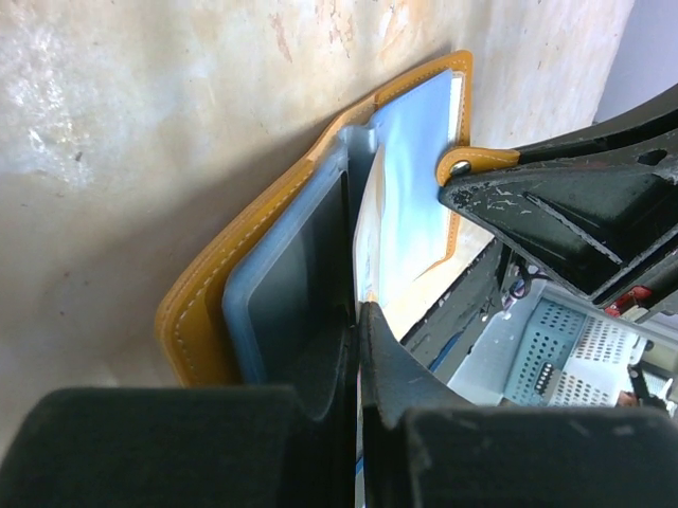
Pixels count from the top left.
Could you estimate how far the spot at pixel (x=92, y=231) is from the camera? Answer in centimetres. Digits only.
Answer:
8.7
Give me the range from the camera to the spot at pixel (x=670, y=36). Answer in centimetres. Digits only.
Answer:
57.0
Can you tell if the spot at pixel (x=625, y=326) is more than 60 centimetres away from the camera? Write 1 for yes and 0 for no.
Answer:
1
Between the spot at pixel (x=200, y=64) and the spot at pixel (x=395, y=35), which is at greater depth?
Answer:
spot at pixel (x=395, y=35)
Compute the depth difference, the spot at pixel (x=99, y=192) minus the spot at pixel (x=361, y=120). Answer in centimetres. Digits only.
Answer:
-5.9
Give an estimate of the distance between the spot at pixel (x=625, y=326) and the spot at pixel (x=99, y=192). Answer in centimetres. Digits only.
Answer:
87.8
